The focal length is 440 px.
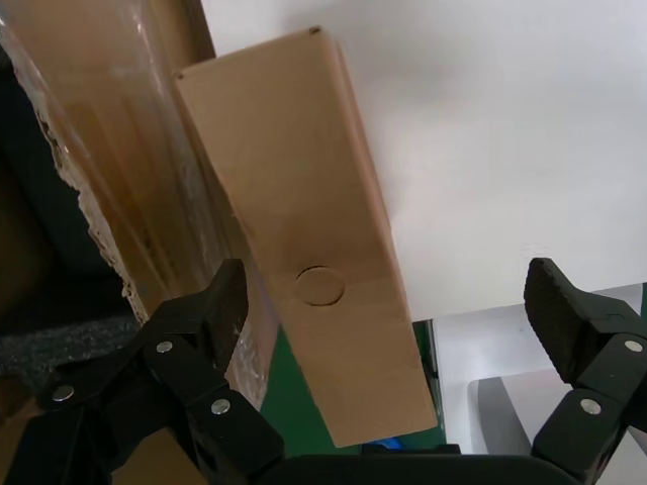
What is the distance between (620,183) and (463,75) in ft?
0.643

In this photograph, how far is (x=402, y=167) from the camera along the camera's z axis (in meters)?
0.410

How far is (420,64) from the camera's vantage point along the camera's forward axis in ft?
1.196

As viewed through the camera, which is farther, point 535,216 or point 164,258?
point 535,216

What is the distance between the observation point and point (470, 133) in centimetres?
39.3

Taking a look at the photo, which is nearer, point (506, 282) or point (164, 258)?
point (164, 258)

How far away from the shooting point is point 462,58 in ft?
1.184

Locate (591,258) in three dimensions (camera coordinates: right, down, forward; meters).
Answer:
(0.289, 0.017, 0.454)

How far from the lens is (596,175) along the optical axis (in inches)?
16.08

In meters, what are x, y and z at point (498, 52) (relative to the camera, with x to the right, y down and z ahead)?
(0.146, -0.159, 0.358)

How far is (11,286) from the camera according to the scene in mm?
494

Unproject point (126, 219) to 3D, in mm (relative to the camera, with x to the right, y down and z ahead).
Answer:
(-105, -12, 242)

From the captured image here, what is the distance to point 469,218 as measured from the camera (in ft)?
1.429

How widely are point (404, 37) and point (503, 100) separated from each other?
104mm

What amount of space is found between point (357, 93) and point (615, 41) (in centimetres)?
21.8

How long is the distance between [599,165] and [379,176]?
0.212 metres

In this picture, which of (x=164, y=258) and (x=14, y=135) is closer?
(x=164, y=258)

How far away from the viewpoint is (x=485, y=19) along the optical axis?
13.62 inches

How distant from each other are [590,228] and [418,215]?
0.600ft

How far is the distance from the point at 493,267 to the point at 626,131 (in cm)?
17.7

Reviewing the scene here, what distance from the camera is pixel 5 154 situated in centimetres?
46.4
